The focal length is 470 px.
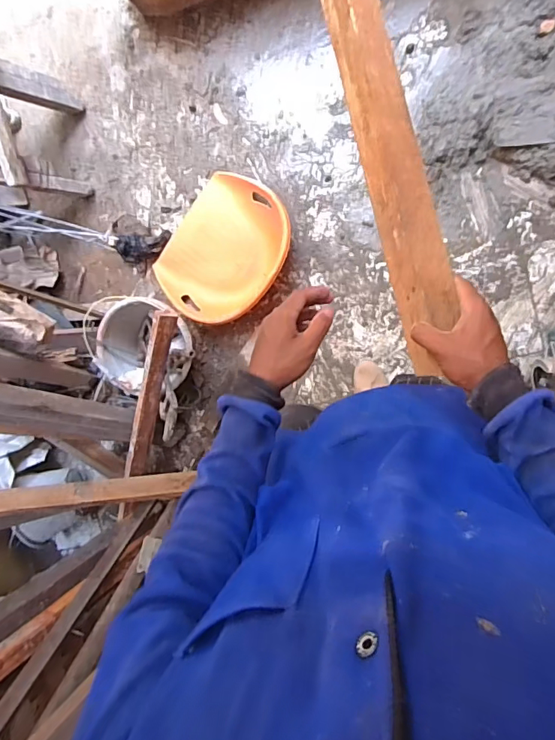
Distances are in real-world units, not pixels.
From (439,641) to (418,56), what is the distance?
163.1 cm

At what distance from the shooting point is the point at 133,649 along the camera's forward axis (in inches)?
14.12

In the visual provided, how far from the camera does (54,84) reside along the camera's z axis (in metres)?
1.501

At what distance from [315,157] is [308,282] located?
39.0cm

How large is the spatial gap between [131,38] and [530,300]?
61.00 inches

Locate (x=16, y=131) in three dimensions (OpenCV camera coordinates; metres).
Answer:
(-0.916, -0.838, 1.642)

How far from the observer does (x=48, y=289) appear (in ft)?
5.200

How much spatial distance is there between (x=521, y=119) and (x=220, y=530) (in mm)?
1420

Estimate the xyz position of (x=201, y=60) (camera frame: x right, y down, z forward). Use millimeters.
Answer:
(-248, -1004, 1518)

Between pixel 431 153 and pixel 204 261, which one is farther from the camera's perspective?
pixel 204 261

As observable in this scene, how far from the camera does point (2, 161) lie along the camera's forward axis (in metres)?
1.314

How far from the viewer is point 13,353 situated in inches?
55.13

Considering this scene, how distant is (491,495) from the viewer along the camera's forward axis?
42.2cm

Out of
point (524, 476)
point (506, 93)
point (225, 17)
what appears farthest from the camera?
point (225, 17)

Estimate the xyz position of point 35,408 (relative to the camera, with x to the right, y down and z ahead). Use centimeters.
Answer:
(-61.5, 9.8, 119.1)

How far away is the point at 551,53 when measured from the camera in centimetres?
132.2

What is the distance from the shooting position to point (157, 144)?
5.162 feet

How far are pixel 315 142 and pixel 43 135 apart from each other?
3.198 ft

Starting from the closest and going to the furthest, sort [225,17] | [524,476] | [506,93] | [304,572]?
[304,572], [524,476], [506,93], [225,17]

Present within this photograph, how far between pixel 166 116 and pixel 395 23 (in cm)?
76.7

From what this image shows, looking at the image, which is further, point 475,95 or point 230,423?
point 475,95

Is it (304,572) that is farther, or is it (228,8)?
(228,8)

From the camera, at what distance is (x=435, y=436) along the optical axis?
449mm
